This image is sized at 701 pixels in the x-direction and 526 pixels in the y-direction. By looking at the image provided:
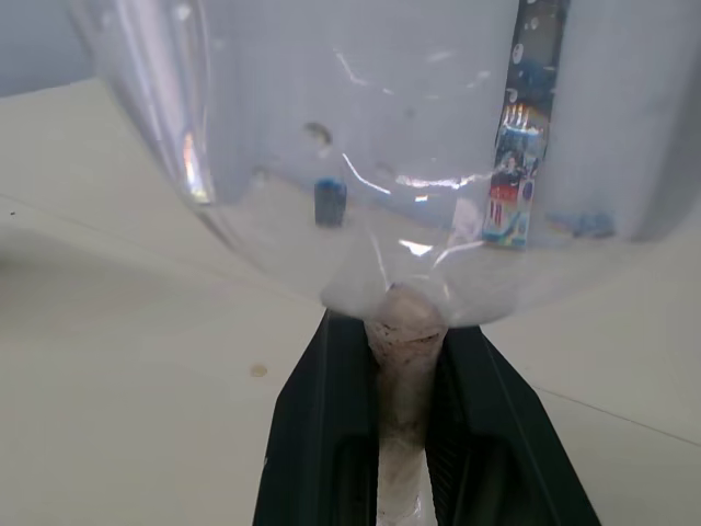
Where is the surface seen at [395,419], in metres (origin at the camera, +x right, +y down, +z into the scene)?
(0.009, 0.027, 0.074)

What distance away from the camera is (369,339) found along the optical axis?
0.231ft

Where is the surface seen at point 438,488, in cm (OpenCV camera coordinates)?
(1.5, 3.7, 7.0)

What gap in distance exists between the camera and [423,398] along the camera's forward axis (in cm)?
7.3

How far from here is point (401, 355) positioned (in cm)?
6.9

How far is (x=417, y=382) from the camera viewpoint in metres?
0.071

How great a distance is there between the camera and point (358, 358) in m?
0.067

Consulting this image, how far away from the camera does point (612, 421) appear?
171 millimetres

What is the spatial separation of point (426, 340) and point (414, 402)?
12 millimetres

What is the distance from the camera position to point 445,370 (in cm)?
6.8

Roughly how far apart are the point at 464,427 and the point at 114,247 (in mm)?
260

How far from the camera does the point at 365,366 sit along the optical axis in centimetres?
6.6

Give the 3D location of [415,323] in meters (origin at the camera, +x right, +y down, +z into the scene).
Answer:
(0.011, 0.010, 0.069)

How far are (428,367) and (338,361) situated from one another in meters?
0.015

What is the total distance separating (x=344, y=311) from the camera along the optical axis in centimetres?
7.8
